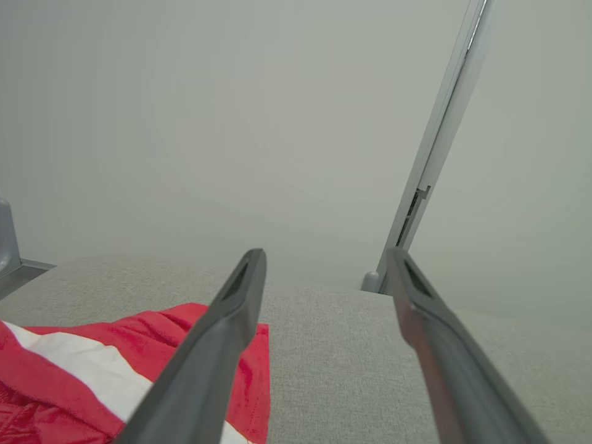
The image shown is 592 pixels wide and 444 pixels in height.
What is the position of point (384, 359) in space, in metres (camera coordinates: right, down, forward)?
(0.100, 0.157, 0.321)

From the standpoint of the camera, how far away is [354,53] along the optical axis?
624 millimetres

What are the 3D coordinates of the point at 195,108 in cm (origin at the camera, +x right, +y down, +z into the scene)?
(-21.5, -24.6, 68.7)

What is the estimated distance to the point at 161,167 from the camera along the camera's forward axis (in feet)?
2.430

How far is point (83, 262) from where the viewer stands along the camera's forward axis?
0.447 meters

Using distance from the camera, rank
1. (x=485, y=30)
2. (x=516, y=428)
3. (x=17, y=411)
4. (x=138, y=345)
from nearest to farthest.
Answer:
(x=516, y=428), (x=17, y=411), (x=138, y=345), (x=485, y=30)

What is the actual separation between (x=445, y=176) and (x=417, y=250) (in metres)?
0.203

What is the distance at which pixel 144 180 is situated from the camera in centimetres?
75.7

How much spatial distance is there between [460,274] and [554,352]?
14.94 inches

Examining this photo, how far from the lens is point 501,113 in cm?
63.3

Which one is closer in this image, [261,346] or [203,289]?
[261,346]

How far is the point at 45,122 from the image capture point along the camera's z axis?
0.715 meters

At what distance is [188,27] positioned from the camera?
631mm

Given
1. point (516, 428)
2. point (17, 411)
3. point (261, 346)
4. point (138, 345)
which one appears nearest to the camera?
point (516, 428)

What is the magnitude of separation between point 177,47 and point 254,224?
407 millimetres

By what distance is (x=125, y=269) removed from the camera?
1.427 ft

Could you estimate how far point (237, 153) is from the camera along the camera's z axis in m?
0.716

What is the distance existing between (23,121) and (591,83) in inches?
50.29

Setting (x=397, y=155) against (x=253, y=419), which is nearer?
(x=253, y=419)

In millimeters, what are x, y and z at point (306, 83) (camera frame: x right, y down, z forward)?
(25, -295, 652)

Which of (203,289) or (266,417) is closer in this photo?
(266,417)

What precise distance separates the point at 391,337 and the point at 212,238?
55.7cm

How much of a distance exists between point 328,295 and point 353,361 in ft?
0.441
